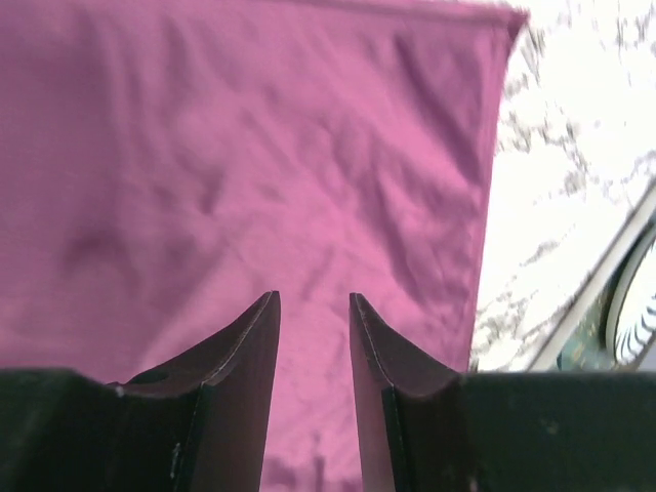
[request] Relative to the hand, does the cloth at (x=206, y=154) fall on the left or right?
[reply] Left.
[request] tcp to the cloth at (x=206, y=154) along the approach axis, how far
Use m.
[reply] 0.061 metres.
